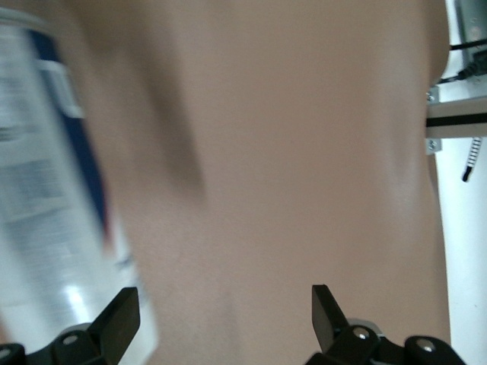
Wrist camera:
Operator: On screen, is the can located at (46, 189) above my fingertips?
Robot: Yes.
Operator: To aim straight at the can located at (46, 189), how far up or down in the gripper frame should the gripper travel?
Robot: Should be 0.06 m up.
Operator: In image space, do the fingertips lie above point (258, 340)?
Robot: Yes.
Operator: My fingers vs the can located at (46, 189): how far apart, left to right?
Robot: Roughly 0.09 m left.
